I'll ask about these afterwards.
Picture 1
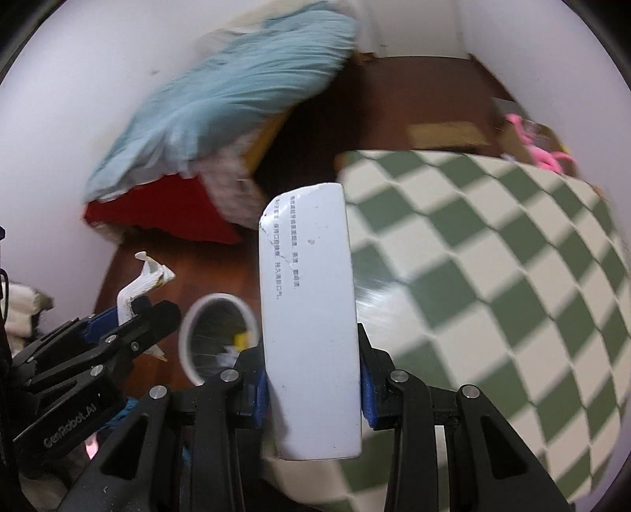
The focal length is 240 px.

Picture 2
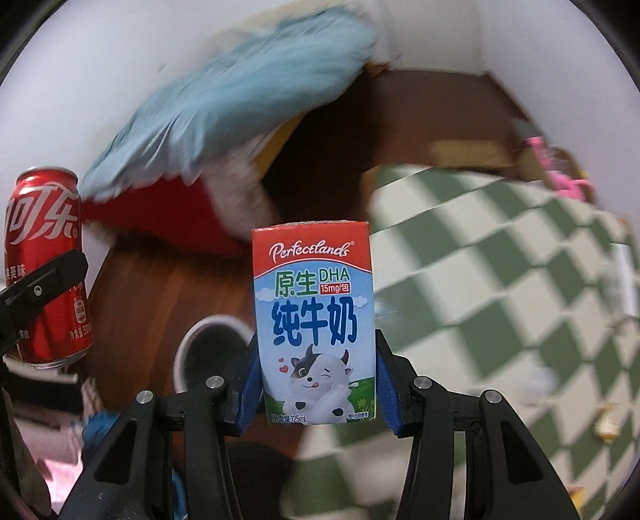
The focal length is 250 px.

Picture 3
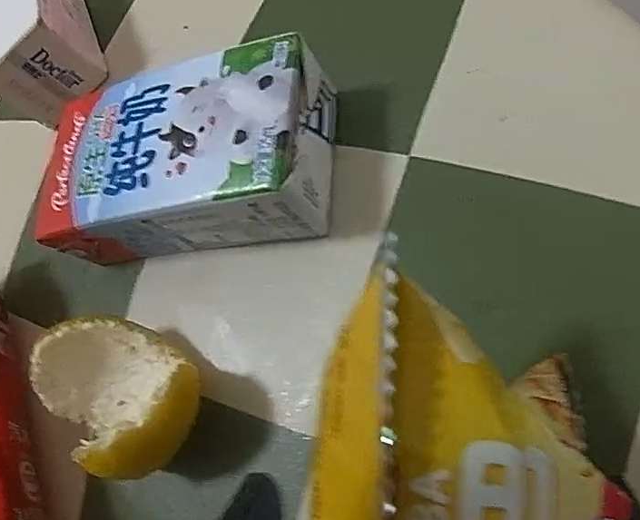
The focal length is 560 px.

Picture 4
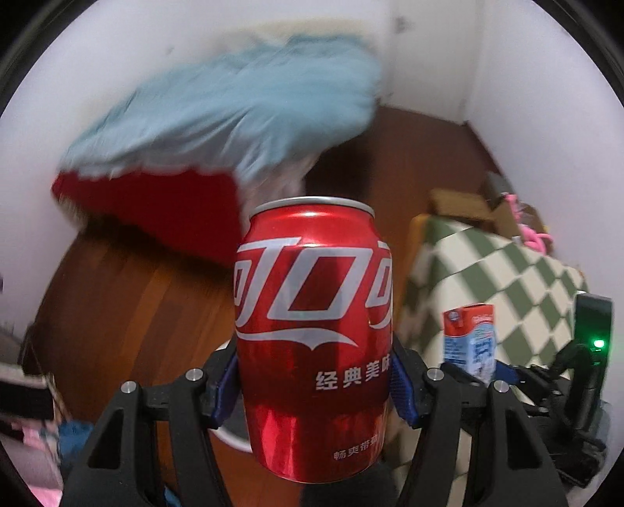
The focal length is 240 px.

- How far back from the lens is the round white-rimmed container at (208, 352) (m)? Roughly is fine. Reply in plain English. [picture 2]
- 0.56 m or so.
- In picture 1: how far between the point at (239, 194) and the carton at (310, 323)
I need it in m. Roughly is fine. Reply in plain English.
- Estimated: 0.63 m.
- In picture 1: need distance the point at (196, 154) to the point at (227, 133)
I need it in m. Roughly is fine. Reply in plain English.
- My estimate is 0.10 m.
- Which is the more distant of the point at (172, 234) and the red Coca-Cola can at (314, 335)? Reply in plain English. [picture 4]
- The point at (172, 234) is further away.
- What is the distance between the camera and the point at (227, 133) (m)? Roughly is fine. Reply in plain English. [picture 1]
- Estimated at 0.51 m.
